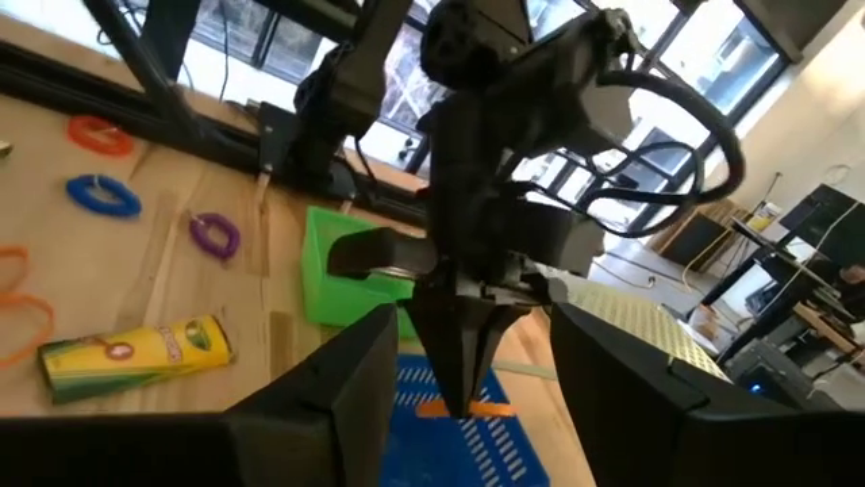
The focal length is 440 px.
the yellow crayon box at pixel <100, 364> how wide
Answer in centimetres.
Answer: 3.5 cm.
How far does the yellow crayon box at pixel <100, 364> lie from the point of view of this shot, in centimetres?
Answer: 25.4 cm.
